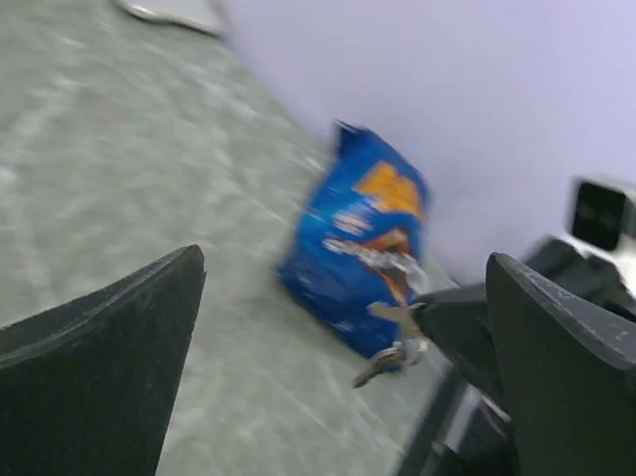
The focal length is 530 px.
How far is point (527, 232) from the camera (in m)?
0.70
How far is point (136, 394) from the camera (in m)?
0.11
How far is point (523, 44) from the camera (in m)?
0.61
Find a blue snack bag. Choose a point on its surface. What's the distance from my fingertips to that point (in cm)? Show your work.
Where the fingertips would meet: at (343, 263), depth: about 14.9 cm
Blue snack bag: at (356, 254), depth: about 59.0 cm
Forward = object depth - fingertip depth = 59.0 - 14.9 = 44.1 cm
Right of the fingertips: about -0.3 cm
Down from the fingertips: about 4.2 cm
Total distance = sqrt(forward^2 + right^2 + down^2) = sqrt(44.1^2 + (-0.3)^2 + 4.2^2) = 44.3 cm
